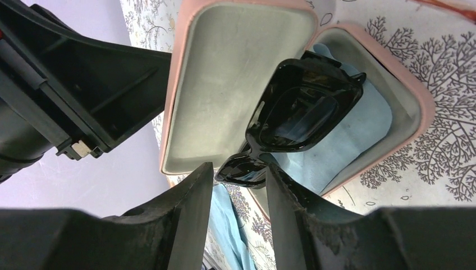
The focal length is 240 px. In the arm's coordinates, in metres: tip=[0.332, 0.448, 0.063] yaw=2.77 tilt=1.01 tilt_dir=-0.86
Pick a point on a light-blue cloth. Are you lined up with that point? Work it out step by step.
Light-blue cloth: pixel (312, 166)
Spot straight below the gripper: (254, 161)
Offset right in the image: about 0.016 m
Offset up in the image: about -0.011 m
Image right, in the arm's axes = (cos(yaw), sin(yaw)) = (cos(2.77), sin(2.77)) = (-0.932, 0.363)
Image up, in the arm's axes = (-sin(yaw), cos(yaw)) = (-0.363, -0.932)
Move = offset right * image right + offset up * image up = 0.016 * (-0.932, 0.363) + (-0.011) * (-0.363, -0.932) = (-0.011, 0.016) m
New position = tip + move = (0.332, 0.448) + (-0.011, 0.016) = (0.321, 0.464) m
Length of the move = sqrt((-0.011)^2 + 0.016^2) = 0.019 m
Lined up (within 0.02 m)? 0.019 < 0.02, so yes
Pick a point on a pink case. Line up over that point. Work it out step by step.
Pink case: pixel (346, 36)
Spot straight below the gripper: (254, 161)
Offset right in the image: about 0.026 m
Offset up in the image: about 0.073 m
Image right, in the arm's axes = (cos(yaw), sin(yaw)) = (cos(2.77), sin(2.77)) = (-0.932, 0.363)
Image up, in the arm's axes = (-sin(yaw), cos(yaw)) = (-0.363, -0.932)
Move = offset right * image right + offset up * image up = 0.026 * (-0.932, 0.363) + 0.073 * (-0.363, -0.932) = (-0.051, -0.059) m
New position = tip + move = (0.332, 0.448) + (-0.051, -0.059) = (0.281, 0.389) m
Length of the move = sqrt((-0.051)^2 + (-0.059)^2) = 0.078 m
Lined up before moving (within 0.02 m)? 0.078 >= 0.02, so no
